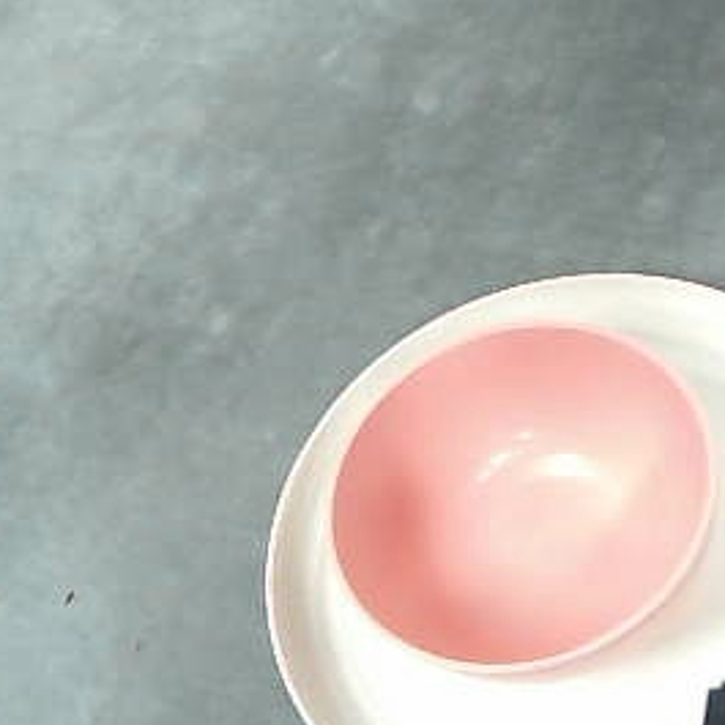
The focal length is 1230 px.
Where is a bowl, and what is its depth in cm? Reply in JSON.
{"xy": [521, 507], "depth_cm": 42.9}
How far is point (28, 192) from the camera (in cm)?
63.7
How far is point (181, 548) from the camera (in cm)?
48.2
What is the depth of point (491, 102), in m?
0.533
